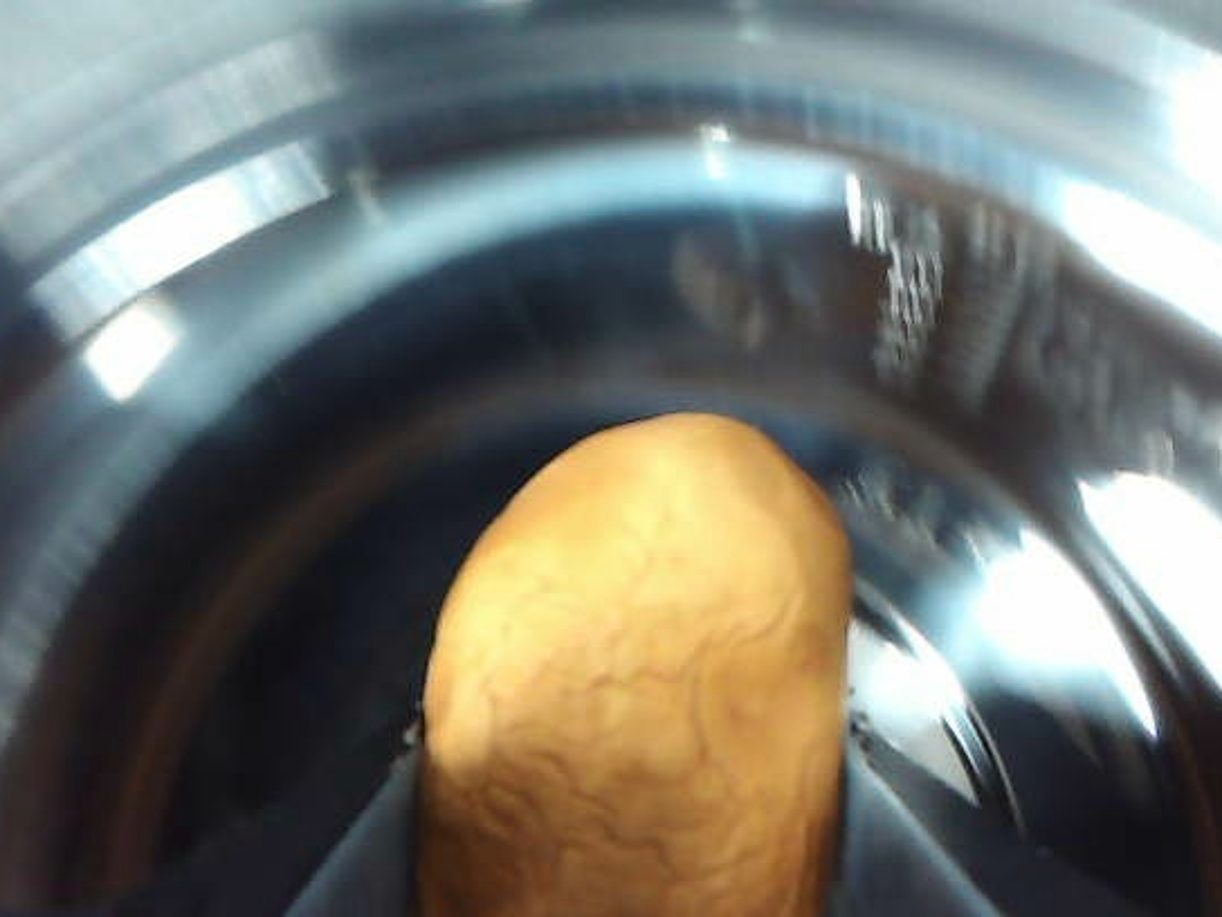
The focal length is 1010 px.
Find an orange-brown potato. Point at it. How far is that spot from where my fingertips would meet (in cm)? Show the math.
Where the fingertips would meet: pixel (639, 731), depth ≈ 13.4 cm
Orange-brown potato: pixel (634, 720), depth ≈ 9.6 cm
Ahead = object depth - fingertip depth = 9.6 - 13.4 = -3.8 cm
Right of the fingertips ≈ 0.0 cm
Down from the fingertips ≈ -0.8 cm
Distance = √(ahead² + right² + down²) = √((-3.8)² + 0.0² + (-0.8)²) = 3.9 cm
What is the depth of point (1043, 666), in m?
0.167
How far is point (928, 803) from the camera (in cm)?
10.5
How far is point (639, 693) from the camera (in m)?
0.097
